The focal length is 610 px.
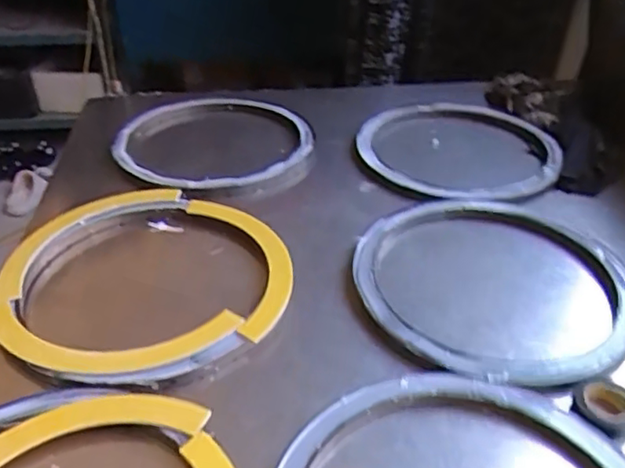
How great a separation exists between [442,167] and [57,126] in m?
1.644

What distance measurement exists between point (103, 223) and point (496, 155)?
658 millimetres

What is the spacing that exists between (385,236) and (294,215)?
14.6 cm

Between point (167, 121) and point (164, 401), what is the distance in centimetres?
62.0

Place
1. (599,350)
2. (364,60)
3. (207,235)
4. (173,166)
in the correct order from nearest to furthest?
(599,350) < (207,235) < (173,166) < (364,60)

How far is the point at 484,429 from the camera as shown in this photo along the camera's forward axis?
58.8 centimetres

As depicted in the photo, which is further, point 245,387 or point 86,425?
point 245,387

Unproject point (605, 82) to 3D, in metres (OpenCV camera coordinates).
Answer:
(0.512, -0.265, 1.070)

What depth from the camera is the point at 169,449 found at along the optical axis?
55.4cm

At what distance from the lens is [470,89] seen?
4.189 ft

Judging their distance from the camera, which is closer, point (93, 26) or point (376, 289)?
point (376, 289)

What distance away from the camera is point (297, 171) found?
963 mm

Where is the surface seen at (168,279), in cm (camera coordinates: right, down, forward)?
(-18.7, 6.0, 79.6)

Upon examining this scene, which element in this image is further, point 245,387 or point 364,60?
point 364,60

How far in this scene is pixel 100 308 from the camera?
0.796 meters

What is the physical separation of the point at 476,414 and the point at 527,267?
0.271 m

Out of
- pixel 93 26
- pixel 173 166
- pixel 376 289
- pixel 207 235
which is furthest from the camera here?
pixel 93 26

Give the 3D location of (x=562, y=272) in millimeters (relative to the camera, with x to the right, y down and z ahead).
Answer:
(321, 50, 788)

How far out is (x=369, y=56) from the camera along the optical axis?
1.782 meters

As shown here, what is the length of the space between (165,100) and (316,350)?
67.3cm

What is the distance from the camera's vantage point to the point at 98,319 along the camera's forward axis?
2.593 feet

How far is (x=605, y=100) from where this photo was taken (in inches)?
41.25

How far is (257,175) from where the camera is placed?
931 mm
